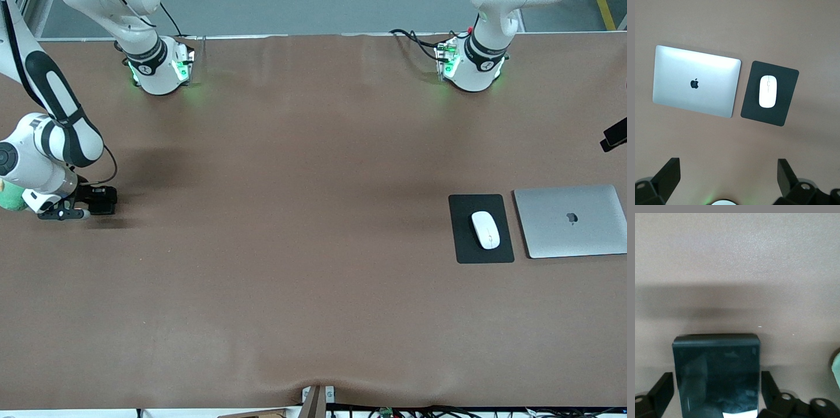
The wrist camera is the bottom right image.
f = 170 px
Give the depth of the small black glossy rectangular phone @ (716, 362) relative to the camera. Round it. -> Maybe 13 cm.
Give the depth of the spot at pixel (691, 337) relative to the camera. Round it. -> Maybe 14 cm.
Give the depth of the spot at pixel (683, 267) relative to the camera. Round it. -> Maybe 13 cm.
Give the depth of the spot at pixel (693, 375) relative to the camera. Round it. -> Maybe 13 cm.
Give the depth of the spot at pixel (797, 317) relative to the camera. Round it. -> Maybe 14 cm.
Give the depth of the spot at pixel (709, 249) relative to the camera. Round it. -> Maybe 13 cm.
